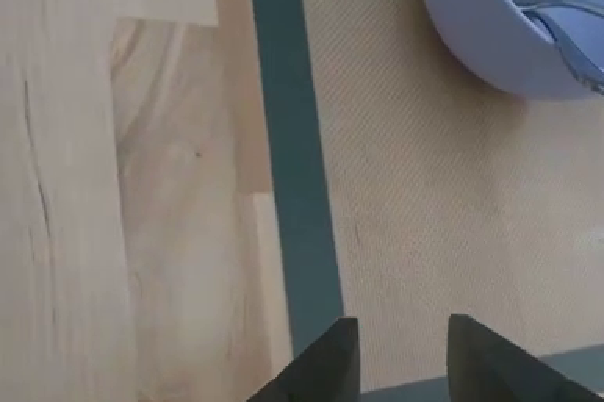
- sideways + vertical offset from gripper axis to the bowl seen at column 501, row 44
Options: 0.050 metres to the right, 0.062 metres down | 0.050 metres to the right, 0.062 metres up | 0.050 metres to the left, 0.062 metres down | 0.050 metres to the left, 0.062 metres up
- 0.050 metres to the right, 0.062 metres up
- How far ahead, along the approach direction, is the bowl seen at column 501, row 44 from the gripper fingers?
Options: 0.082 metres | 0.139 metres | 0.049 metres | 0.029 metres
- 0.139 metres
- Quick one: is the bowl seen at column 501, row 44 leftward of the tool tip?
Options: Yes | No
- No
